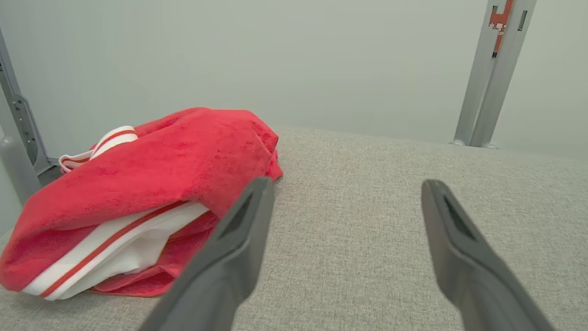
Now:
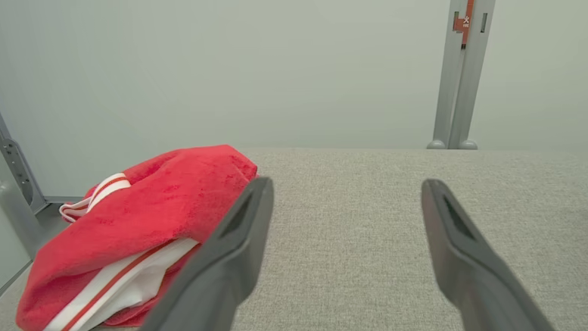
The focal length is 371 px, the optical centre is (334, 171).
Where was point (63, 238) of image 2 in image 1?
[57, 187]
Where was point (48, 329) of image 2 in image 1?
[31, 288]
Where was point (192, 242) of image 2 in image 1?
[202, 207]
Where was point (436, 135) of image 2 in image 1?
[459, 131]
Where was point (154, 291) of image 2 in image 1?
[154, 260]
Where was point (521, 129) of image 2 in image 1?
[547, 137]
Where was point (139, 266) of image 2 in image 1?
[140, 229]
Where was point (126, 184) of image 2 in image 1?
[133, 137]
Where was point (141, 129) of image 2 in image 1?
[154, 98]
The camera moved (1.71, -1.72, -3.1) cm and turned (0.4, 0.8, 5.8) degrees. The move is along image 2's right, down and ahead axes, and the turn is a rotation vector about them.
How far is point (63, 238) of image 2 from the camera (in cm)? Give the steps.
Same point in image 1: (57, 187)
Lens distortion: small
With the camera's turn undone = (57, 187) rotated by (-0.4, -0.8, -5.8) degrees = (52, 218)
Shift in y = 218 - 238 = -20 px
Pixels from centre = 218 - 171 = 47 px
Depth = (focal length · move down - pixels from centre · move ahead) / shift = (371 · (-1.72) - 47 · (-3.1)) / (-20) = (-638.12 - (-145.7)) / (-20) = -492.42 / (-20) = 24.6 cm
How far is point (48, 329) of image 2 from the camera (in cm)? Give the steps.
Same point in image 1: (31, 288)
Lens distortion: too large to triangulate
Depth ≈ 23.5 cm
